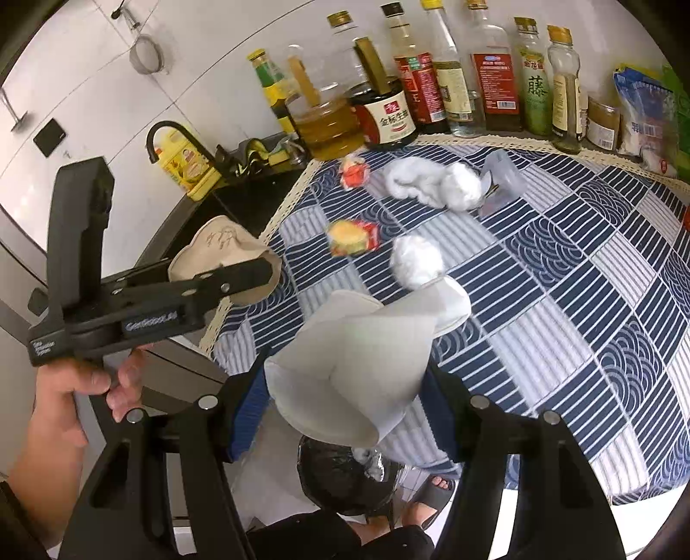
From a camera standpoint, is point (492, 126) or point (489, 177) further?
point (492, 126)

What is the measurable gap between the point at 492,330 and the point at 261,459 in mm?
1293

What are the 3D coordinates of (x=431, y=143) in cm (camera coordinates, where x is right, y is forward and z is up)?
(14.8, 37.2, 23.5)

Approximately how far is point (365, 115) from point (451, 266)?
0.28 meters

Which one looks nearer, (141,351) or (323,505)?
(141,351)

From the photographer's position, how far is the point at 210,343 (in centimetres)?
33.2

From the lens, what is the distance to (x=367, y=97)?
329mm

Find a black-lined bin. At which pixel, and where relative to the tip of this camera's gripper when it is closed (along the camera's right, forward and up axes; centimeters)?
(341, 478), offset (-0.2, 38.5, -42.7)

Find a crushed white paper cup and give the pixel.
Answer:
(358,366)

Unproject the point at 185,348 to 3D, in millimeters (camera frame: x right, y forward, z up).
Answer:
(-546, 794, -219)

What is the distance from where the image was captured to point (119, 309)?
93 millimetres

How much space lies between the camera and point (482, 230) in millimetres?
252

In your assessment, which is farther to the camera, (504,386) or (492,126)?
(492,126)

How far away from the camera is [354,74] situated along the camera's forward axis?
341 millimetres

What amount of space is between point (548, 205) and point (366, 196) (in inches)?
9.66

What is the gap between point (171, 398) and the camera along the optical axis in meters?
0.76

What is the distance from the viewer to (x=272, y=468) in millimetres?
1011

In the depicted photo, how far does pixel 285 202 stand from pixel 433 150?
0.26 meters

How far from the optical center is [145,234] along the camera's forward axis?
2.030ft
